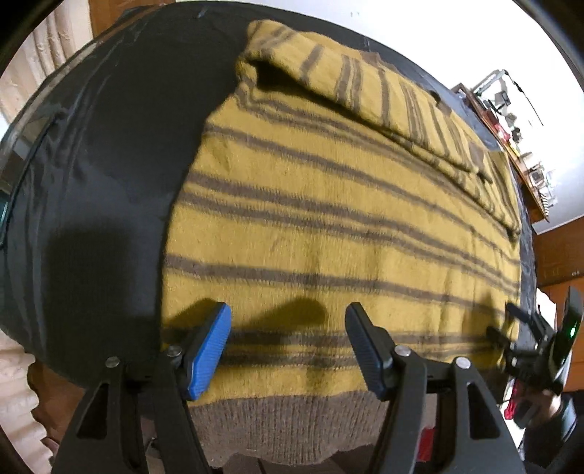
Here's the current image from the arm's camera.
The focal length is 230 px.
How far away from the viewer does the surface at (x=250, y=268) sit?
[1] 14 cm
[2] 29 cm
[1]
The surface at (x=438, y=99): how much farther than the surface at (x=418, y=180)?
[1] 8 cm
[2] 54 cm
[3] 29 cm
[4] 16 cm
[1]
Please tell me the depth of the surface at (x=314, y=430) as seen from the camera.
[1] 23 cm
[2] 12 cm
[2]
Which sits closer to the camera, the surface at (x=127, y=263) or the surface at (x=427, y=285), in this frame?
[1] the surface at (x=427, y=285)
[2] the surface at (x=127, y=263)
[2]
